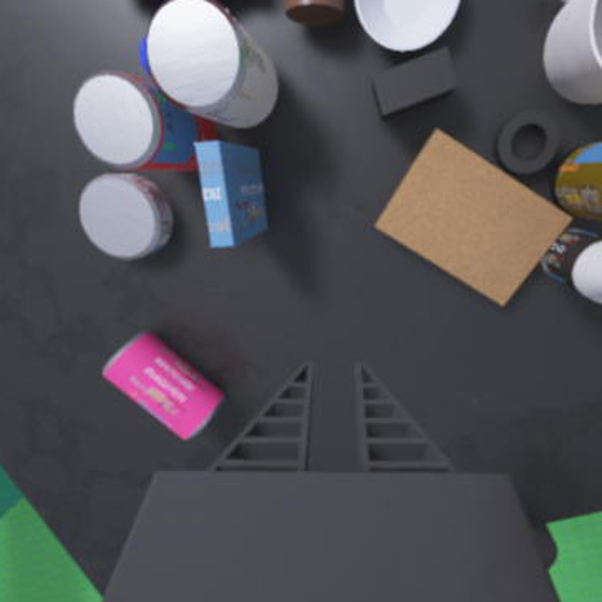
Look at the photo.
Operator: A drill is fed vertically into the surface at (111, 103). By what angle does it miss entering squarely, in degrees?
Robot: 0°.
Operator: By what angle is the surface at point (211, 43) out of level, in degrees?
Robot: 0°.
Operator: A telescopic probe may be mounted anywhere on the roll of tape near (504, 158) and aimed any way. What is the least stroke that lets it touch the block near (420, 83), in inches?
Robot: 2.3 in.
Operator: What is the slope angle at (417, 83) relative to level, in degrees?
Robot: 0°.
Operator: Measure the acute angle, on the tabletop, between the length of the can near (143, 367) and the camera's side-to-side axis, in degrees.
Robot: 42°.
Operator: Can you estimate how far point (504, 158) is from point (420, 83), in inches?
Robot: 4.2 in.
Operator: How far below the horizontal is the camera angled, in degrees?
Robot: 70°.
